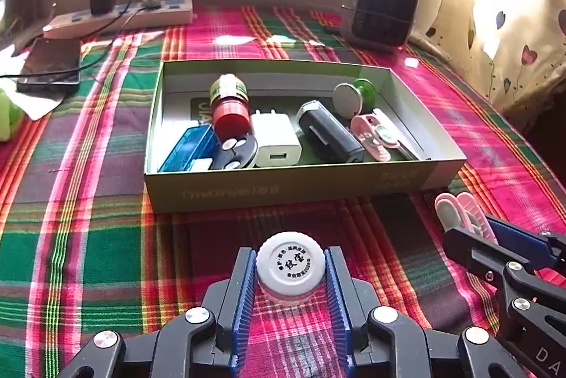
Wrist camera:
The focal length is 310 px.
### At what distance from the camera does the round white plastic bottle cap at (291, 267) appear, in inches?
4.4 inches

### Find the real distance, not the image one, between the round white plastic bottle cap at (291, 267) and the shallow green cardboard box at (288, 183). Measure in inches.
3.2 inches

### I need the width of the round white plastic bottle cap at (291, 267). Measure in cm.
2.6 centimeters

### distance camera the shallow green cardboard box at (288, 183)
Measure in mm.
188 millimeters

